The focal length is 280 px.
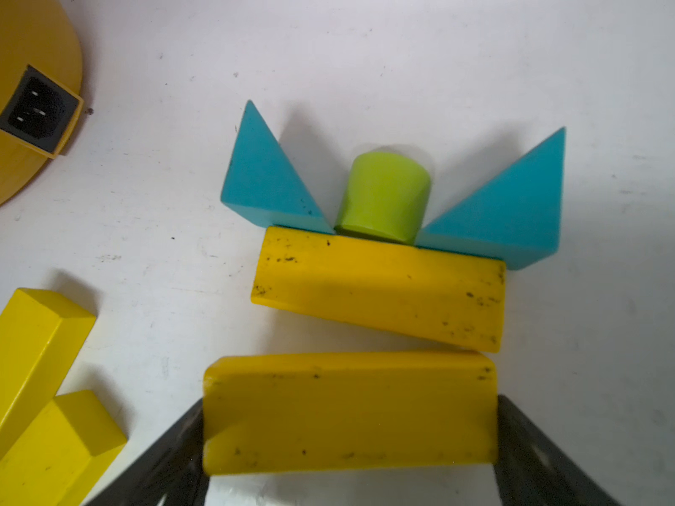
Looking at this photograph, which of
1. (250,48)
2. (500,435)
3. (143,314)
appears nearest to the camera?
(500,435)

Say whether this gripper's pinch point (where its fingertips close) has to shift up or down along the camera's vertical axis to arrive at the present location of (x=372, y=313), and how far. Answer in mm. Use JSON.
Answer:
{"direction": "up", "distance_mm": 30}

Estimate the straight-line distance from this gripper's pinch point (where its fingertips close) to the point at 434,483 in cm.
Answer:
3.8

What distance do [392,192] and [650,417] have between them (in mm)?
114

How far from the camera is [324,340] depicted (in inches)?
4.59

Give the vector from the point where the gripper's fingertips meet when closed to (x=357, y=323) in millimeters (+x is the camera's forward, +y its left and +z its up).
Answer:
(6, -1, 26)

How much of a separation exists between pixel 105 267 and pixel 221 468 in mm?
112

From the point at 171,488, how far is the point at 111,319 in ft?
0.308

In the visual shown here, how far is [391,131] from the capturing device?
13.0 centimetres

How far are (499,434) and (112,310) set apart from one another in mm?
164

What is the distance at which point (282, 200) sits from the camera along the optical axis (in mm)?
100

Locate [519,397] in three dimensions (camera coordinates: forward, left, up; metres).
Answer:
(0.099, -0.066, -0.049)

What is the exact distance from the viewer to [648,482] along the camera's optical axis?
0.285 feet

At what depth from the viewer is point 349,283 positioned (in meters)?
0.104

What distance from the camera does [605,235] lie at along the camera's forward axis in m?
0.104

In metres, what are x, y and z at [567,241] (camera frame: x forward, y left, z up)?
(0.106, -0.090, 0.004)

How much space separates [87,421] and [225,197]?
102mm

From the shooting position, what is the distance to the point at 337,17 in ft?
0.492

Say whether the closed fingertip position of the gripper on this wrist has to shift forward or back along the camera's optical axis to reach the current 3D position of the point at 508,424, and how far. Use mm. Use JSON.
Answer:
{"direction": "back", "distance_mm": 18}

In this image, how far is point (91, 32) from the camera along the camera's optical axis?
7.16 inches

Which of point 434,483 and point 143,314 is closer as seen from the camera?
point 434,483

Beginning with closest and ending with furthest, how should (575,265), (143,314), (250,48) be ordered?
(575,265) < (143,314) < (250,48)

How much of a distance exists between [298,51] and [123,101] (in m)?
0.102

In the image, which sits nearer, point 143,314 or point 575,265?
point 575,265

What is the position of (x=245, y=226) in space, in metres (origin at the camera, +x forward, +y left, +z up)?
(0.134, 0.042, 0.011)

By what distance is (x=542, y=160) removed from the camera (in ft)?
0.282
